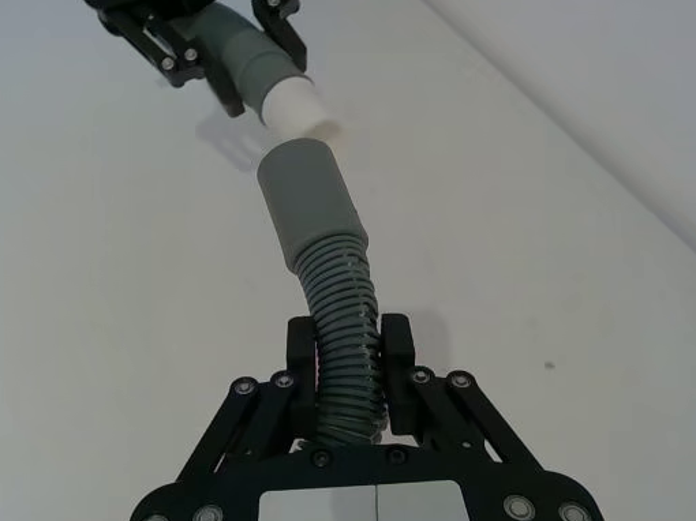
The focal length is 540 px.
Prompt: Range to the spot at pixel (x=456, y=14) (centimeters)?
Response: Around 50.5cm

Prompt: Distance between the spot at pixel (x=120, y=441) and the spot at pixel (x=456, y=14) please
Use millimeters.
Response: Around 455mm

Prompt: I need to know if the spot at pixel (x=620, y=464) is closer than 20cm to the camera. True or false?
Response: False

